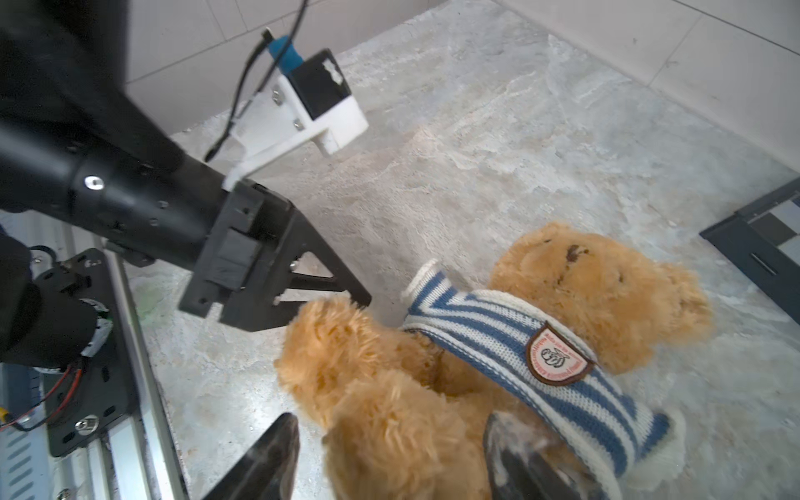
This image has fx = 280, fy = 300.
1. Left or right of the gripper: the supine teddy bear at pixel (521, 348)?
Right.
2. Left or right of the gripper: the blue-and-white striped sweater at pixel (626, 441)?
Right.
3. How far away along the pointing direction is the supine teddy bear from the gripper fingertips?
Roughly 65 millimetres.
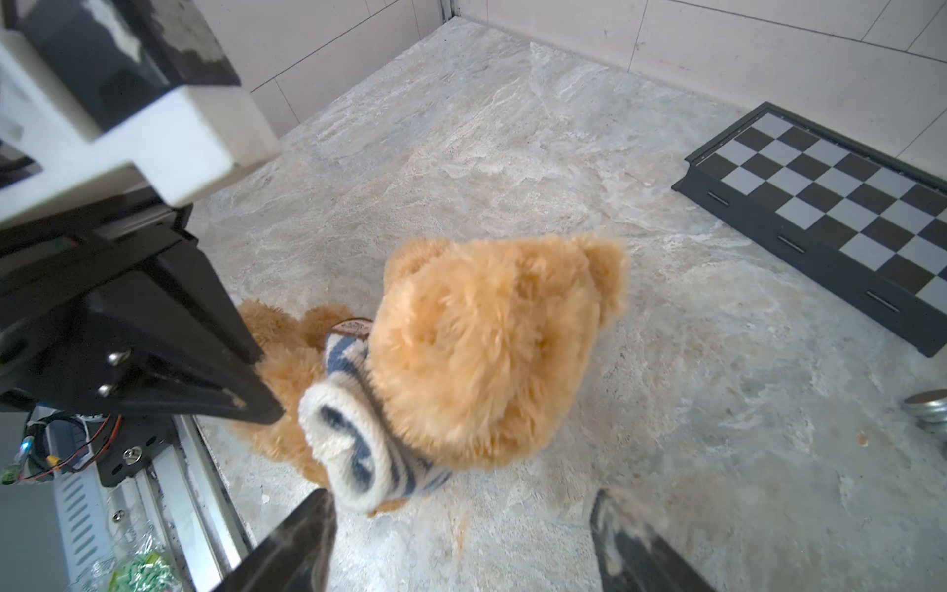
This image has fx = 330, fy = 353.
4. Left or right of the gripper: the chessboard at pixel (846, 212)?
Right.
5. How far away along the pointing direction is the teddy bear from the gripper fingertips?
Roughly 20 millimetres.
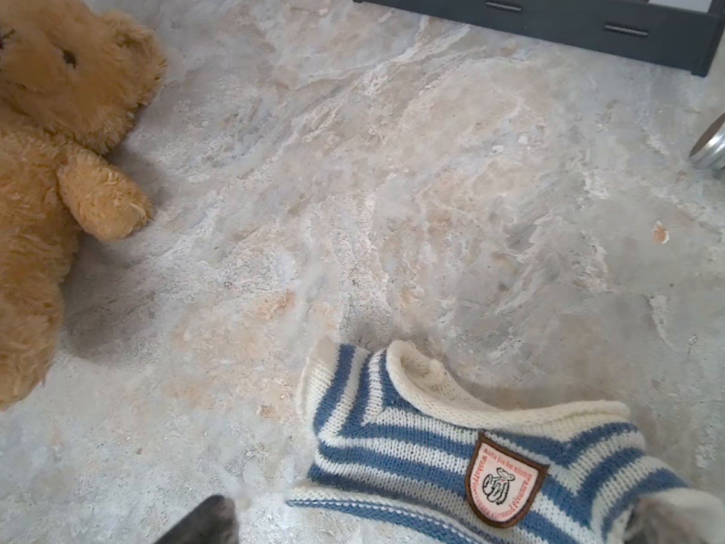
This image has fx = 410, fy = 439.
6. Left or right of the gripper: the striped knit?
Left.
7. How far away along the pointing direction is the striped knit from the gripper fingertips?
Roughly 92 millimetres.
